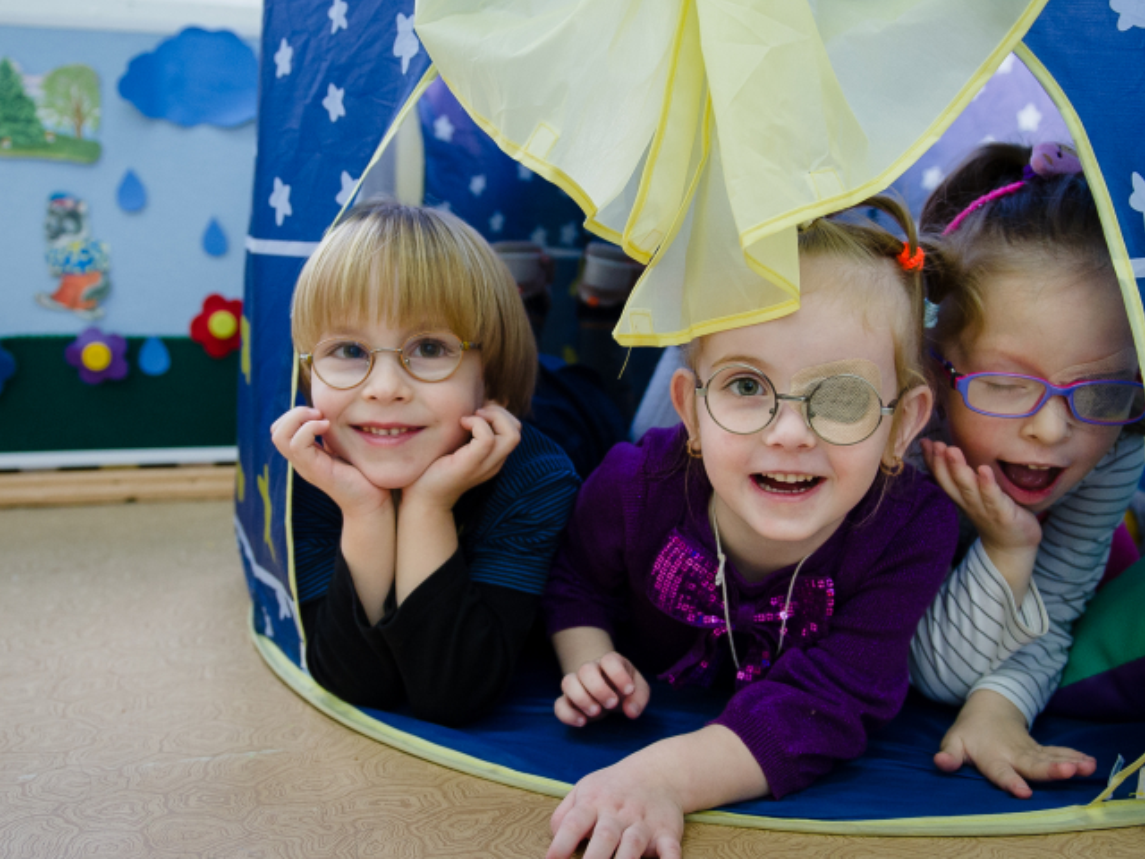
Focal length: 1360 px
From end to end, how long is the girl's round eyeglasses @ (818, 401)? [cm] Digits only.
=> 11.5
